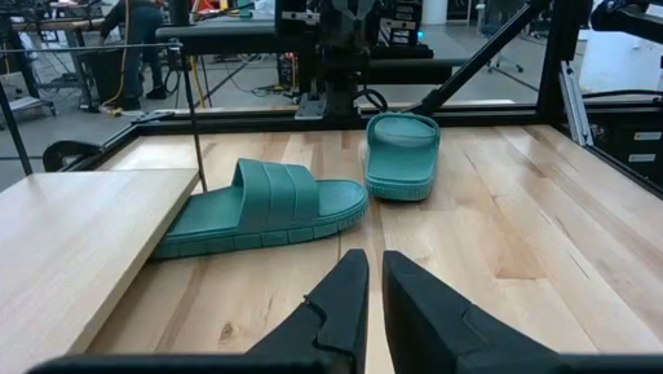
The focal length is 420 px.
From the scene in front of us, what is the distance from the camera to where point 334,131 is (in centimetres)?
60.3

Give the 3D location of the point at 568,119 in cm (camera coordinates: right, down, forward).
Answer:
(35.5, -10.1, 62.2)

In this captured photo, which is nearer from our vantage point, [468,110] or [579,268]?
[579,268]

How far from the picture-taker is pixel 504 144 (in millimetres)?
490

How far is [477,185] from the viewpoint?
41.1 cm

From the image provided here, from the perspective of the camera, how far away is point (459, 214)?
1.219 feet

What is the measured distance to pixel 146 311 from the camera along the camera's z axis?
292mm

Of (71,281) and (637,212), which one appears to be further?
(637,212)

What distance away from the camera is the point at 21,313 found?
23.5 cm

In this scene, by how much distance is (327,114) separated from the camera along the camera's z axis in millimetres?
619

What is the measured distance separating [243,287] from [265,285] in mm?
16

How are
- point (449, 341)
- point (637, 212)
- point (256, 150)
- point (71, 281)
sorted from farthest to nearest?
point (256, 150)
point (637, 212)
point (71, 281)
point (449, 341)

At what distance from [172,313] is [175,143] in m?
0.353

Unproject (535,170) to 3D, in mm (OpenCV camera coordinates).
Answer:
(213, -17, 433)

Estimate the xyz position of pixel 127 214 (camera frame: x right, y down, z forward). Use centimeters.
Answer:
(-15.8, 2.1, 32.4)

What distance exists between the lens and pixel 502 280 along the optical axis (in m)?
0.300

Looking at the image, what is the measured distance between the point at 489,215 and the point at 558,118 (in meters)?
0.358

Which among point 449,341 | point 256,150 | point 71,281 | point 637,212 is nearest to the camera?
point 449,341

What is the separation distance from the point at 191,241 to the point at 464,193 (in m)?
0.250

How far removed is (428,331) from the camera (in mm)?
66

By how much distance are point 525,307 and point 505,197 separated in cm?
13.9

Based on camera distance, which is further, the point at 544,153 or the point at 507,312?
the point at 544,153

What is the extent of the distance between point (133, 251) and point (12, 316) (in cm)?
7.3
